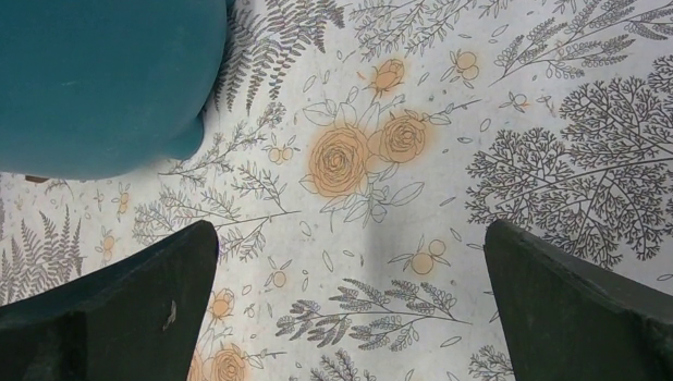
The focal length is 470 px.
Give me the depth of point column 159, row 338.
Approximately 10.8 cm.
Give me the depth of point column 193, row 77.
Approximately 29.7 cm.
Give me the depth of point column 538, row 85.
Approximately 21.8 cm.
Give me the depth of point column 399, row 305.
Approximately 23.6 cm.
Give me the depth of point column 562, row 291.
Approximately 9.3 cm.
